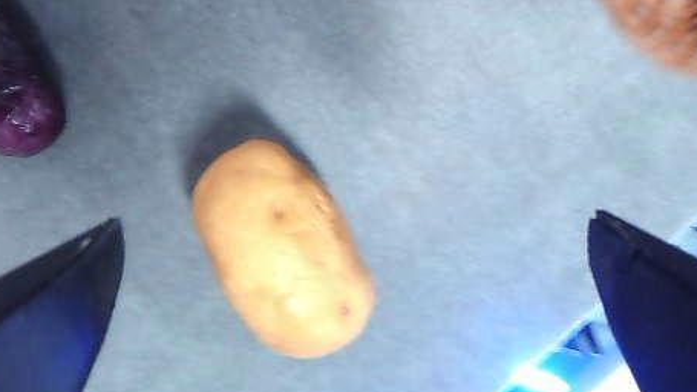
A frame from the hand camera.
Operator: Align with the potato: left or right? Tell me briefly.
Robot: From what I can see, left.
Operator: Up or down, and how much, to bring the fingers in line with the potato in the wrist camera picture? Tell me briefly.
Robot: Target offset 73 mm down.
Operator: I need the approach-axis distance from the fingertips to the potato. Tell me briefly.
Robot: About 110 mm, forward only.
